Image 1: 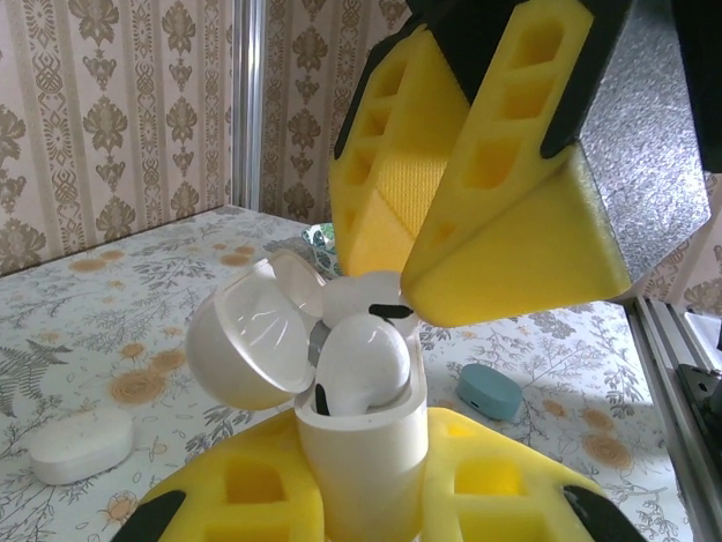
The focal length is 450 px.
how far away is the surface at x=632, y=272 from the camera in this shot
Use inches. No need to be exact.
3 inches
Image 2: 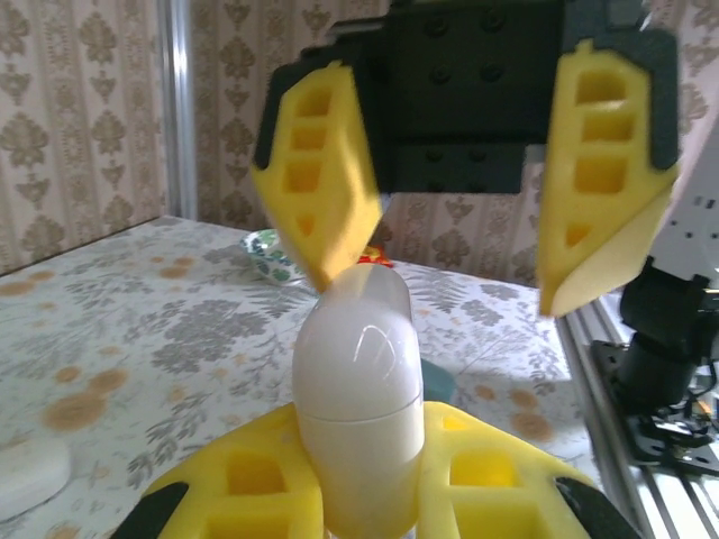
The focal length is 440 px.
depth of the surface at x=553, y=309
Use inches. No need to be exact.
4 inches
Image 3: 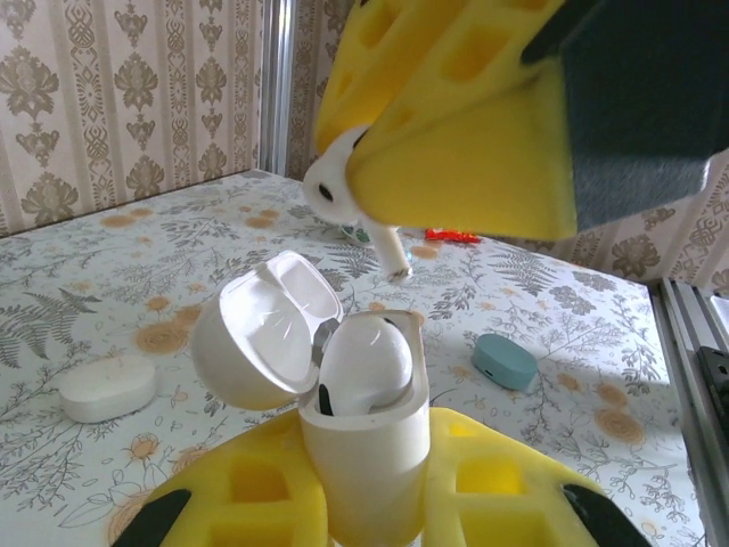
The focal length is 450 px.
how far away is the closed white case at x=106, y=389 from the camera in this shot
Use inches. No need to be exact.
12 inches
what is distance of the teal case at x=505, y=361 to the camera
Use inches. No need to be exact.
16 inches
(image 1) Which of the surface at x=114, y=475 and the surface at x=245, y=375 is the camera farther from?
The surface at x=114, y=475
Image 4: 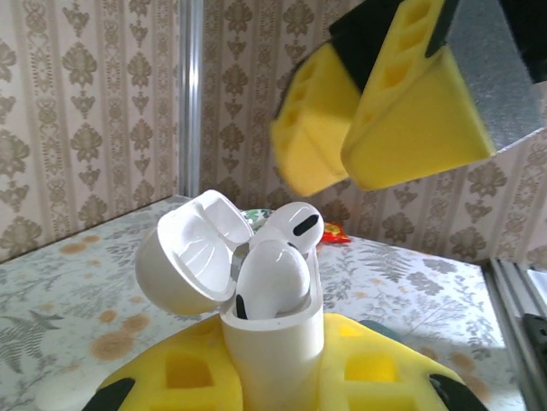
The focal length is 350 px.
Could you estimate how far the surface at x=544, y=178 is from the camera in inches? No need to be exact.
25 inches
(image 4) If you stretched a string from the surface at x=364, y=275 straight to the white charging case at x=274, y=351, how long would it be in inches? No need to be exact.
22 inches
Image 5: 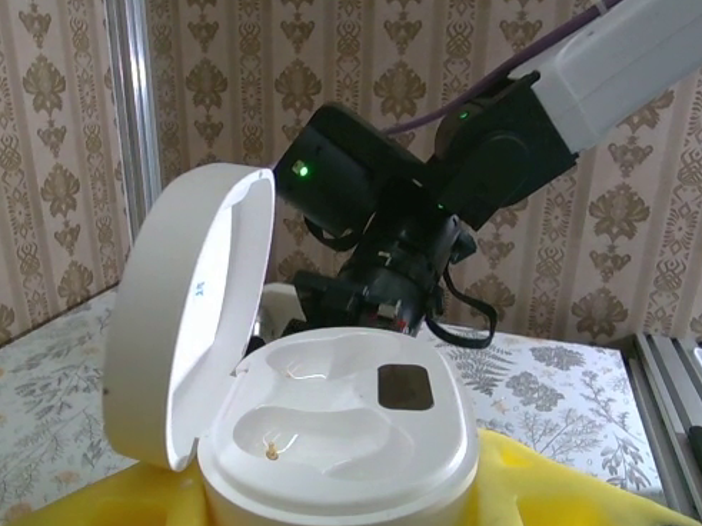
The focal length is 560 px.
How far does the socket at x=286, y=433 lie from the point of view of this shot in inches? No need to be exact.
3 inches
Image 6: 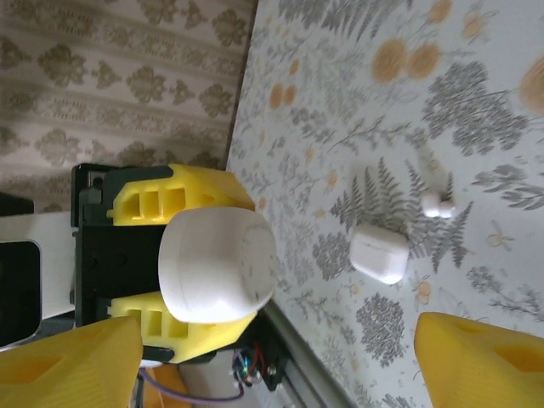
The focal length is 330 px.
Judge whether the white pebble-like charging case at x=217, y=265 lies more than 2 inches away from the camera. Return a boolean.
True
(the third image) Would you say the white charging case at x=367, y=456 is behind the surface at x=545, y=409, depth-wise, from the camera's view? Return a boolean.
False
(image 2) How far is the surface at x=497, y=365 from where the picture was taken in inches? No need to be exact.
20 inches
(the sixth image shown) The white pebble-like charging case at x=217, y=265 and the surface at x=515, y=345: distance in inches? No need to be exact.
3 inches
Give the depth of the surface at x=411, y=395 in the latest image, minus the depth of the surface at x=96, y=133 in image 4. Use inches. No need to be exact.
-16 inches
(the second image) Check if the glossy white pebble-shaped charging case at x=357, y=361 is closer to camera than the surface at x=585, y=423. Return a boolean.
True
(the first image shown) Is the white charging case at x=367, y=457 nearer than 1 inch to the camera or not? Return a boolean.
False
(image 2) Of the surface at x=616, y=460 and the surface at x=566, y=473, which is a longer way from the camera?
The surface at x=616, y=460
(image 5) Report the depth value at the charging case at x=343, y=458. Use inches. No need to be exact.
3 inches
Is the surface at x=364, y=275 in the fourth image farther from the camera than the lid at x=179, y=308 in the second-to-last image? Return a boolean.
True
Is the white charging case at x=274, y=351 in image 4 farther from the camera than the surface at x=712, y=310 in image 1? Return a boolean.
False
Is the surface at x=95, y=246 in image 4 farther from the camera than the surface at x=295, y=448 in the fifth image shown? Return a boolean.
True
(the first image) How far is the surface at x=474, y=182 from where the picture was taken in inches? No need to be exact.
3 inches
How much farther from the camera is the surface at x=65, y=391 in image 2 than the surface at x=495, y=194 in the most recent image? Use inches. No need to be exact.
6 inches
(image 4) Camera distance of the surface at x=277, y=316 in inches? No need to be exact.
3 inches
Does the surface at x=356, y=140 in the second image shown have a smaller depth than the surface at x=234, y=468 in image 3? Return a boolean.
False
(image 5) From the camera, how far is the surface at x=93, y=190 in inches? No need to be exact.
31 inches
